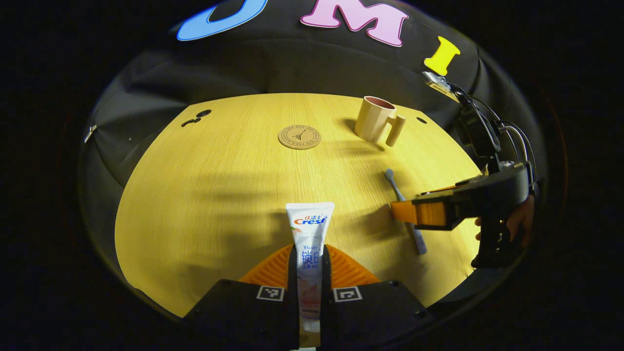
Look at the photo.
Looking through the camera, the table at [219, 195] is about 20 centimetres away.
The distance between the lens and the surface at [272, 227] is 19 centimetres.
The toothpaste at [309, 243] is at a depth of 13 centimetres.
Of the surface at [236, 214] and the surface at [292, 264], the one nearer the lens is the surface at [292, 264].
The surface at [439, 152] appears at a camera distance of 37 centimetres.
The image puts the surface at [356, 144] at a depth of 32 centimetres.
